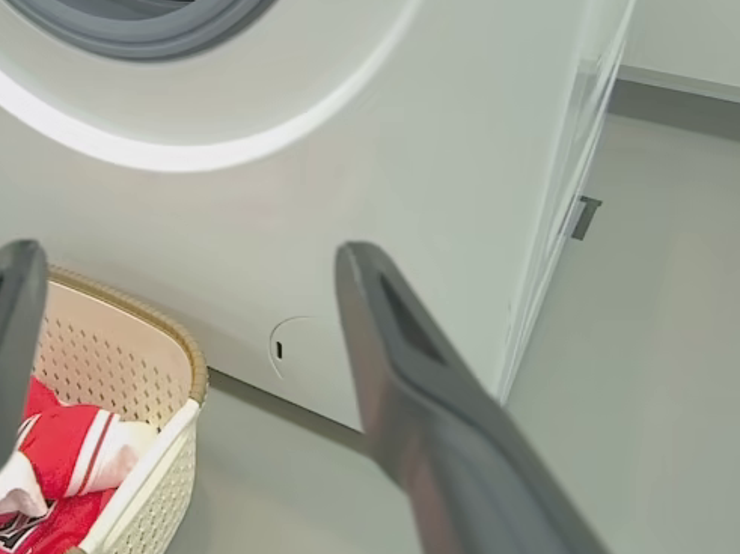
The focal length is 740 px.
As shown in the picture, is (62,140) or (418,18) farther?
(62,140)

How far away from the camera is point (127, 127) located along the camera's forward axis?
1.633 feet

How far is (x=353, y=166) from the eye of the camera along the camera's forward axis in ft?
1.444

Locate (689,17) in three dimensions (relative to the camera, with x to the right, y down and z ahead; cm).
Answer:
(34.1, -28.8, 93.2)

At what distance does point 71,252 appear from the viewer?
58.3cm

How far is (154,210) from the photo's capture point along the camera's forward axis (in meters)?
0.517

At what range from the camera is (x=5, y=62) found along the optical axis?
0.502 m

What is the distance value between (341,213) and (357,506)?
0.774 ft

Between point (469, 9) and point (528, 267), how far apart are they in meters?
0.150

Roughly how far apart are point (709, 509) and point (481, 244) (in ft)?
0.982

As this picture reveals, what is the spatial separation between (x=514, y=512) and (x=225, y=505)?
0.518 metres

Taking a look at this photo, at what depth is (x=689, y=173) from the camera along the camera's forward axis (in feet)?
3.179

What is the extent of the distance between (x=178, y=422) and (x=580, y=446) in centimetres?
34.6

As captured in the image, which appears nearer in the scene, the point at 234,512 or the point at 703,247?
the point at 234,512

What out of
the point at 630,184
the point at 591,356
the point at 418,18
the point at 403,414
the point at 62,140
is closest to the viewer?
the point at 403,414

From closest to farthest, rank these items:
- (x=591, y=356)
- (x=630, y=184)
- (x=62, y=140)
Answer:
(x=62, y=140)
(x=591, y=356)
(x=630, y=184)

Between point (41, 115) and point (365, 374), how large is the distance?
1.615 feet

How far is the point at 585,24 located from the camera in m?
0.359

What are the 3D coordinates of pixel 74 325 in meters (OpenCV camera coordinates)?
(-0.217, 0.038, 0.525)

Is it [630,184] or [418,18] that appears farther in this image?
[630,184]

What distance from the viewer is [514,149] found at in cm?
40.4

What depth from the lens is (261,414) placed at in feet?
2.057

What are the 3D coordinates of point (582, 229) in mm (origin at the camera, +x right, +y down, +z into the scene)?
(211, -50, 861)
